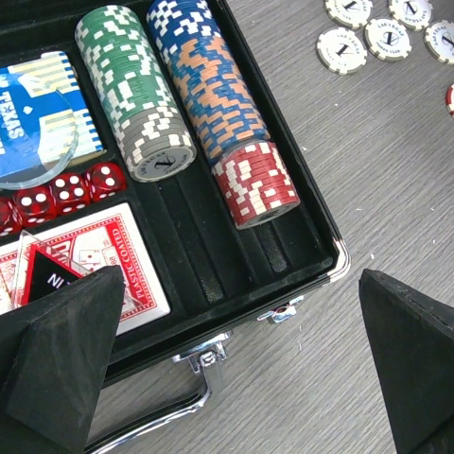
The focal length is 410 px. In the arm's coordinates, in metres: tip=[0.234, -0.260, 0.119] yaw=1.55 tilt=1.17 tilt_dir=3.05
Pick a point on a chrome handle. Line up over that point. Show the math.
Chrome handle: pixel (204, 357)
Where the gripper would land: (217, 300)
Gap right in the image ≈ -0.005 m
Gap up in the image ≈ -0.028 m
Image right, in the arm's axes = (cos(yaw), sin(yaw)) = (cos(1.55), sin(1.55)) = (0.021, 1.000)
Image up, in the arm's axes = (-sin(yaw), cos(yaw)) = (-1.000, 0.021)
Move = gap right × image right + gap up × image up = -0.005 × (0.021, 1.000) + (-0.028) × (-1.000, 0.021) = (0.028, -0.006) m
New position = tip + move = (0.234, -0.260) + (0.028, -0.006) = (0.262, -0.266) m
Length of the move = √(0.028² + (-0.006)²) = 0.029 m
Lined up to begin with (within 0.02 m)? 0.029 ≥ 0.02, so no
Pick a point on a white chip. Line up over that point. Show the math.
White chip: pixel (385, 33)
Where the gripper would land: (217, 300)
Gap right in the image ≈ 0.130 m
Gap up in the image ≈ 0.213 m
Image right, in the arm's axes = (cos(yaw), sin(yaw)) = (cos(1.55), sin(1.55)) = (0.021, 1.000)
Image up, in the arm's axes = (-sin(yaw), cos(yaw)) = (-1.000, 0.021)
Move = gap right × image right + gap up × image up = 0.130 × (0.021, 1.000) + 0.213 × (-1.000, 0.021) = (-0.210, 0.134) m
New position = tip + move = (0.234, -0.260) + (-0.210, 0.134) = (0.024, -0.126) m
Length of the move = √((-0.210)² + 0.134²) = 0.249 m
Lined up to begin with (within 0.02 m)? 0.249 ≥ 0.02, so no
